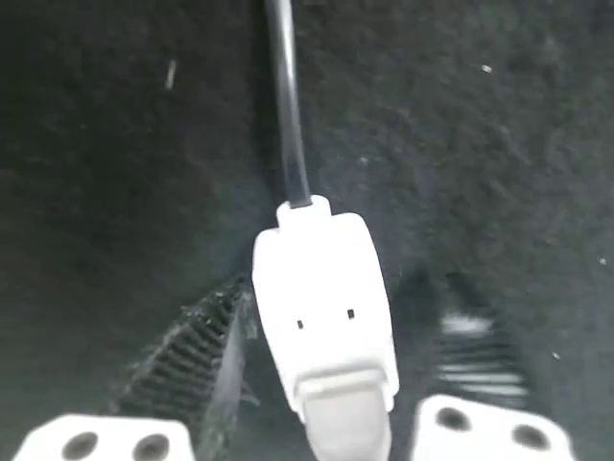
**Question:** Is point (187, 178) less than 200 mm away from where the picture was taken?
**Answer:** yes

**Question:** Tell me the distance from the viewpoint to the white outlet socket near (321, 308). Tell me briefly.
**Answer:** The white outlet socket near (321, 308) sits 96 mm from the camera.

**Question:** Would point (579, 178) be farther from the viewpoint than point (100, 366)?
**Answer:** no

